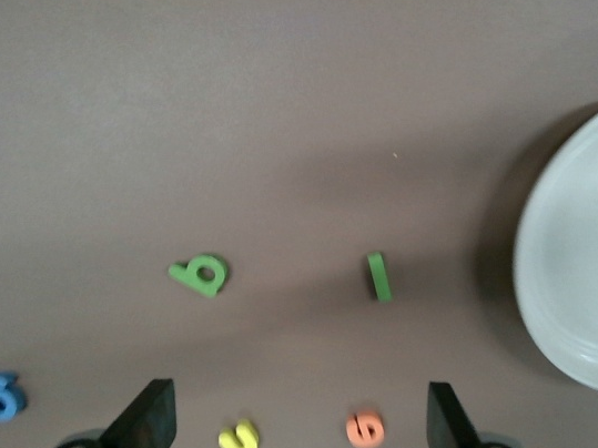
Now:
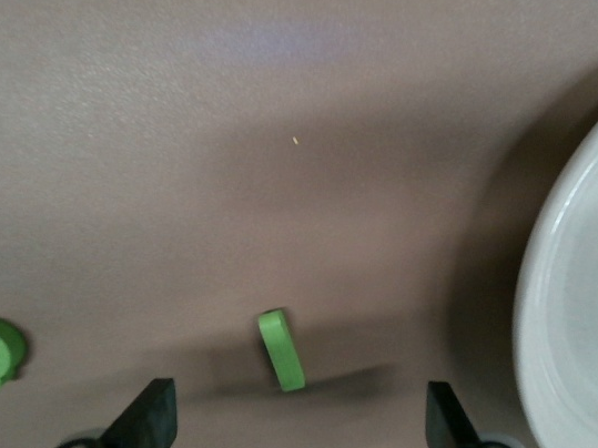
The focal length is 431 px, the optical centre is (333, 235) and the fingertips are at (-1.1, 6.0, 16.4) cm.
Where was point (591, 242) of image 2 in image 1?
[560, 217]
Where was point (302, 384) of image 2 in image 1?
[390, 299]
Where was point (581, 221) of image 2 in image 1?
[552, 206]
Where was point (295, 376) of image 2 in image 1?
[388, 292]
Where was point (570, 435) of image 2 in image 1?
[553, 336]
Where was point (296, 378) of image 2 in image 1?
[388, 294]
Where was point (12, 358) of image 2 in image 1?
[225, 276]
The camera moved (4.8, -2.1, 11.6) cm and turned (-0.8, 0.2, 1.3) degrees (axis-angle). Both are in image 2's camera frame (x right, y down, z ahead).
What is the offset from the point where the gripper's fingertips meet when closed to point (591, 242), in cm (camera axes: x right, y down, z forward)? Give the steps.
In image 1: (560, 217)
Lens distortion: small
With the camera's turn undone = (560, 217) rotated by (0.8, -0.2, -1.3) degrees = (558, 206)
Parallax in y = 206 − 242 = -36 px
Pixels from centre = 206 − 235 = -29 px
Depth = (focal length × move down − pixels from centre × move ahead) ÷ parallax = (431 × (-2.1) − (-29) × 11.6) ÷ (-36) = (-905.1 − (-336.4)) ÷ (-36) = -568.7 ÷ (-36) = 15.8 cm
Right of the camera ≈ 9.6 cm
Down from the camera ≈ 0.2 cm
From the fingertips = (right, down, depth) − fingertips = (9.6, 0.2, 15.8) − (-1.1, 6.0, 16.4) = (10.7, -5.8, -0.6) cm
Is that point where the fingertips would close? no
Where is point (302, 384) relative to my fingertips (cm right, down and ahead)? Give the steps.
In image 1: (390, 299)
Lens distortion: small
With the camera's turn undone = (390, 299) rotated by (0.8, -0.2, -1.3) degrees = (390, 292)
Parallax in y = 292 − 384 = -92 px
Pixels from centre = 292 − 235 = 57 px
Depth = (focal length × move down − pixels from centre × move ahead) ÷ parallax = (431 × (-2.1) − 57 × 11.6) ÷ (-92) = (-905.1 − 661.2) ÷ (-92) = -1566.3 ÷ (-92) = 17.0 cm
Right of the camera = (x − centre x) × depth ÷ focal length = (302 − 333) × 17.0 ÷ 431 = -1.2 cm
Down from the camera = (y − centre y) × depth ÷ focal length = (384 − 235) × 17.0 ÷ 431 = 5.9 cm
From the fingertips = (right, down, depth) − fingertips = (-1.2, 5.9, 17.0) − (-1.1, 6.0, 16.4) = (-0.1, -0.1, 0.6) cm
Is that point where the fingertips would close? maybe
